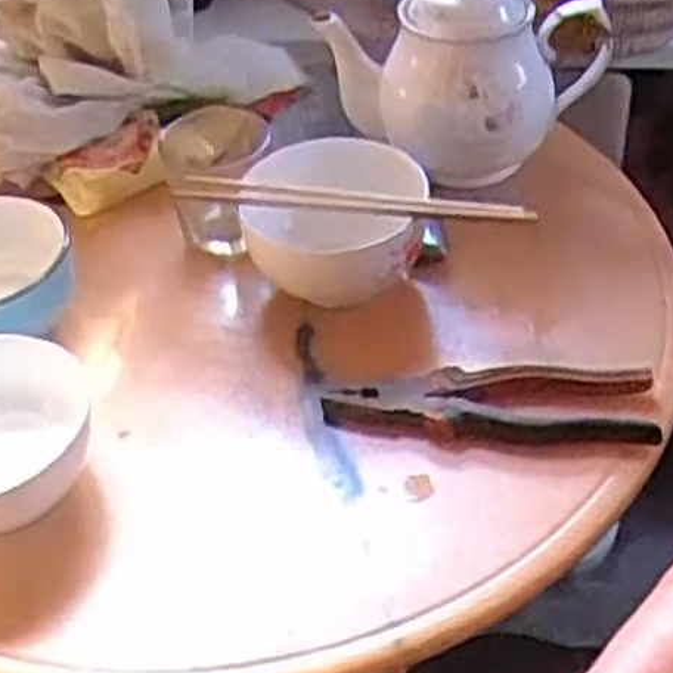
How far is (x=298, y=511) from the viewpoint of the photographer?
0.592 metres

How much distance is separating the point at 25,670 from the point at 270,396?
21.6 cm

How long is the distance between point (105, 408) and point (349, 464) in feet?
0.506

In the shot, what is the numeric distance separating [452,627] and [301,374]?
0.195 m

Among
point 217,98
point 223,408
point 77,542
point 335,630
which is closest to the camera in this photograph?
point 335,630

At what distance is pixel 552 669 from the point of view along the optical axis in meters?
1.061

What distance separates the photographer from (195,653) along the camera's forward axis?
1.751 feet

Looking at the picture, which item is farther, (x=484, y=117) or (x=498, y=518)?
(x=484, y=117)

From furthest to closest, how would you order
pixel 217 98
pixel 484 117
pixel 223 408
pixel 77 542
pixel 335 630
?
1. pixel 217 98
2. pixel 484 117
3. pixel 223 408
4. pixel 77 542
5. pixel 335 630

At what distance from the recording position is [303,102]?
88.5 centimetres

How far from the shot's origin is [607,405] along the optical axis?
0.621 m

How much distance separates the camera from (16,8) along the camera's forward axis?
77.3 centimetres

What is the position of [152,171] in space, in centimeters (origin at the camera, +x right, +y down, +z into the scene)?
(-13.7, -12.3, 79.5)

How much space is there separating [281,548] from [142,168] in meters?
0.345

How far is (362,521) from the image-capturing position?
584mm

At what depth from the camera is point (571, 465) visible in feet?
1.950

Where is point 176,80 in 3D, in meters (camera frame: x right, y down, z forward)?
(-0.125, -0.200, 0.832)

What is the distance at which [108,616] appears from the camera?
557 millimetres

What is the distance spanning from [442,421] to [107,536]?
202 millimetres

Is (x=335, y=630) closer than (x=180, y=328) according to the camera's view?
Yes

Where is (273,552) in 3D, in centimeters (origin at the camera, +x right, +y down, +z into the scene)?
(-3.4, 11.8, 57.4)

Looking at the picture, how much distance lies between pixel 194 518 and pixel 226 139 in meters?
0.328

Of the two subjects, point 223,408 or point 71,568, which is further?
point 223,408
